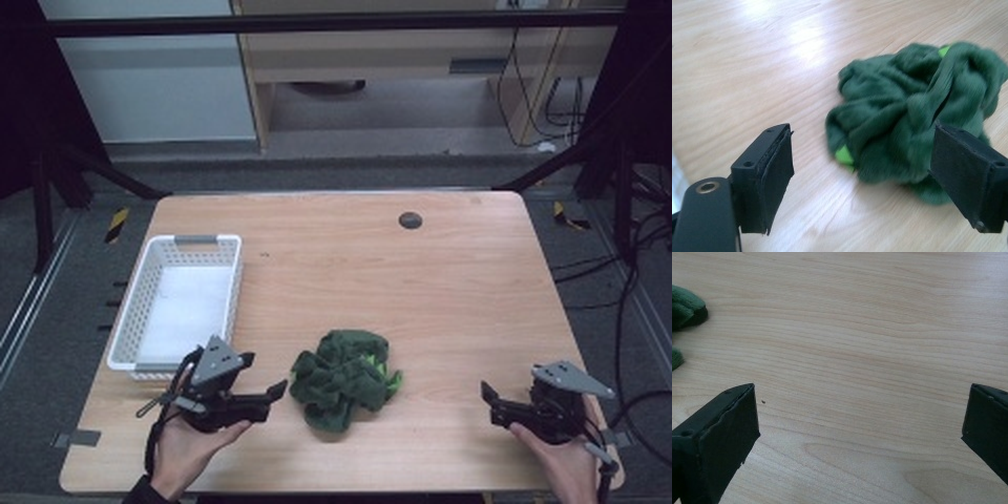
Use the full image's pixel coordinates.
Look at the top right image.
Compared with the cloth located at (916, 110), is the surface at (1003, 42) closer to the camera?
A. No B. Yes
A
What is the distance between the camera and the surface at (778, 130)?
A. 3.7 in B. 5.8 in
A
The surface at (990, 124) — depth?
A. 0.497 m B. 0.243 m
B
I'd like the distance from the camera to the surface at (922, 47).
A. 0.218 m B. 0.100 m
A
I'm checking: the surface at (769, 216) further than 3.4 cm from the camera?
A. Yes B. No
A
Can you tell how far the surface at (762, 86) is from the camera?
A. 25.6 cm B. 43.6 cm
A
